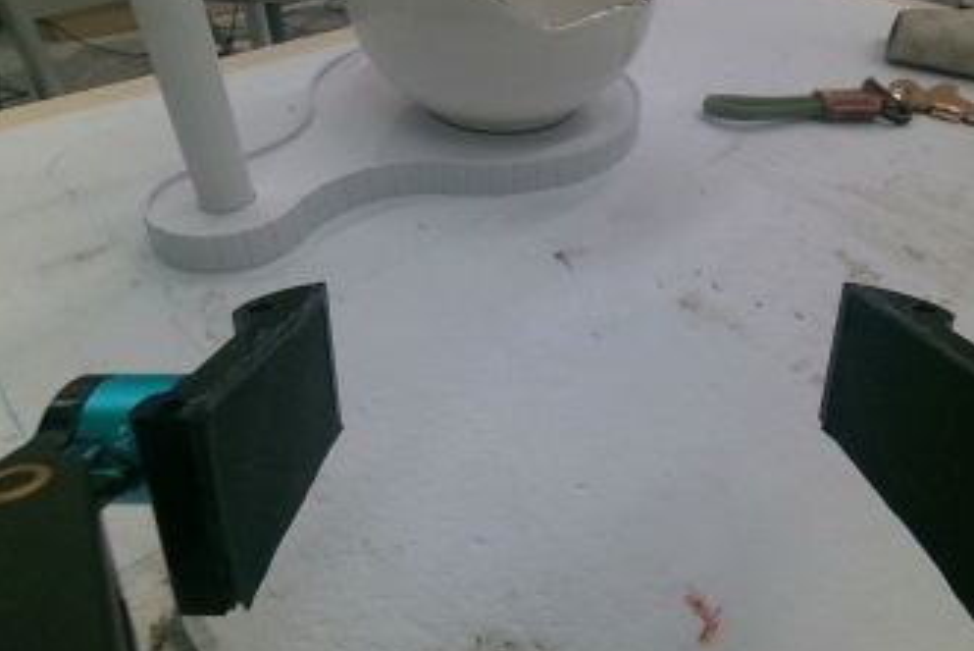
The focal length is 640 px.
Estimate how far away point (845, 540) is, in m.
0.163
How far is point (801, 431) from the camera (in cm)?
18.9
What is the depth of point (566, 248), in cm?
25.5
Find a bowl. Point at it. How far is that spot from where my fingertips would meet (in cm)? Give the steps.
Where the fingertips would meet: pixel (578, 354), depth ≈ 11.4 cm
Bowl: pixel (498, 39), depth ≈ 24.1 cm
Forward = object depth - fingertip depth = 24.1 - 11.4 = 12.7 cm
Right of the fingertips ≈ -1.9 cm
Down from the fingertips ≈ -11.0 cm
Straight-line distance = √(forward² + right² + down²) = √(12.7² + (-1.9)² + (-11.0)²) = 16.9 cm
